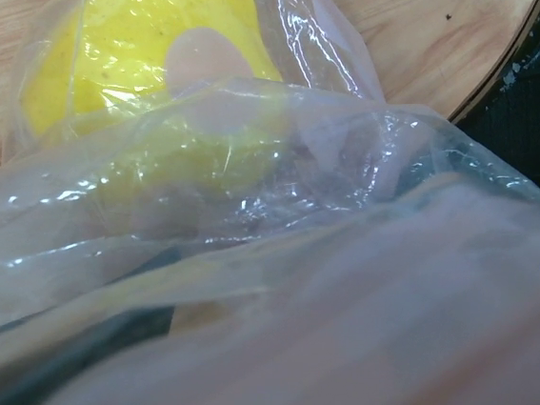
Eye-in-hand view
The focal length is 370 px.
Estimate how far from the lens point x=156, y=201 is. Give it in inches. Answer in a sentence.
Relative to the camera, point x=156, y=201 sits at a depth of 5.0 inches.
Estimate how far from the lens point x=90, y=85 is. Give it in inches. Answer in a sentence.
Relative to the camera, point x=90, y=85 sits at a depth of 4.9 inches.
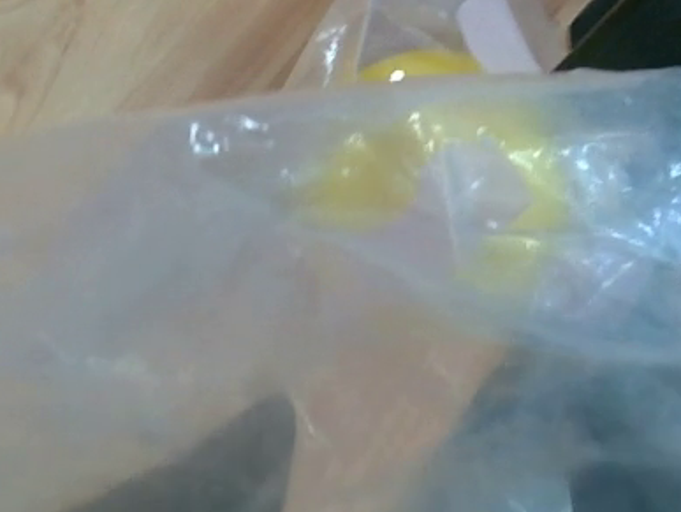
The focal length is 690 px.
Estimate how far from the lens point x=516, y=41 is. Give it in inches. Answer in a sentence.
Relative to the camera, point x=516, y=41 sits at a depth of 9.3 inches.
Estimate how far from the lens point x=241, y=41 is. Give it in inches. Answer in a sentence.
Relative to the camera, point x=241, y=41 sits at a depth of 8.1 inches.
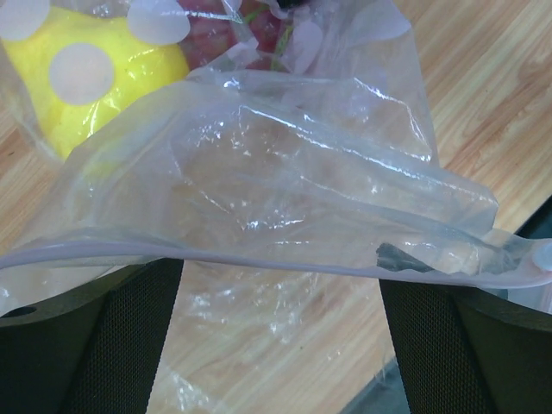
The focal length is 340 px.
Estimate how far from the lens point x=247, y=39 is. Give it in inches. Answer in a sentence.
Relative to the camera, point x=247, y=39 sits at a depth of 7.6 inches.
Estimate how far from the lens point x=468, y=186 is. Give it in inches. Answer in a sentence.
Relative to the camera, point x=468, y=186 sits at a depth of 8.8 inches.
